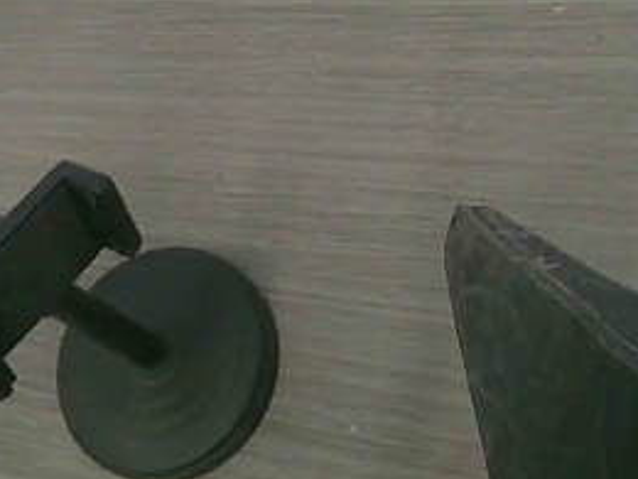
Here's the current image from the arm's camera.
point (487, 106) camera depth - 47.6 centimetres.
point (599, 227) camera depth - 44.1 centimetres.
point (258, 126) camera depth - 50.7 centimetres.
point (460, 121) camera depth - 47.7 centimetres.
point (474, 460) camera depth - 42.2 centimetres.
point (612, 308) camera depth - 10.4 centimetres.
